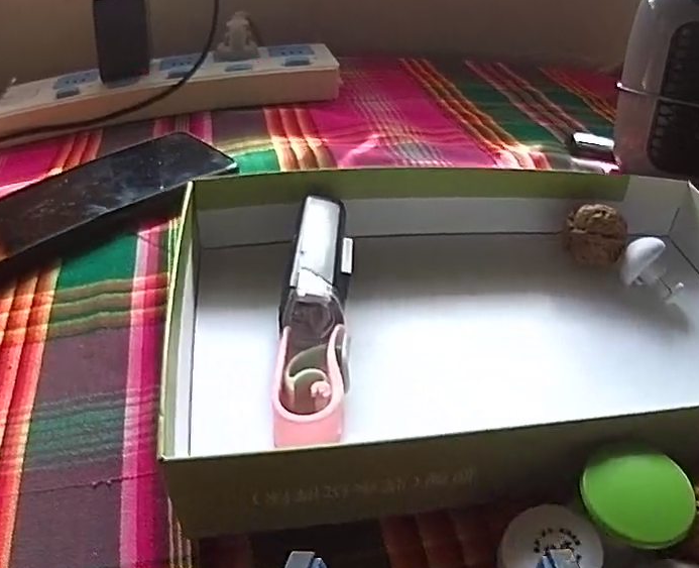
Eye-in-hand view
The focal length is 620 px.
Q1. Which of the two, the spot at pixel x=471, y=147 or the spot at pixel x=141, y=374, is further from the camera?
A1. The spot at pixel x=471, y=147

Q2. the depth at the spot at pixel x=340, y=422? Roughly is fine.
A2. Around 18 centimeters

Q3. How much distance separates the camera from the spot at pixel x=452, y=374? Roughly is fine.
A3. Around 21 centimeters

Q4. what is distance of the spot at pixel x=194, y=359 to the camera
Roughly is fine.
A4. Around 21 centimeters

Q5. How far away from the viewer does the spot at pixel x=492, y=287 sit? Roughly is fine.
A5. Around 25 centimeters

Q6. Give the depth of the spot at pixel x=196, y=308 relative to the camera. Roughly is fine.
A6. Around 23 centimeters

Q7. Not the pixel distance, the real one: how far is the spot at pixel x=340, y=422 from the spot at pixel x=194, y=359? Roughly is fine.
A7. Around 7 centimeters

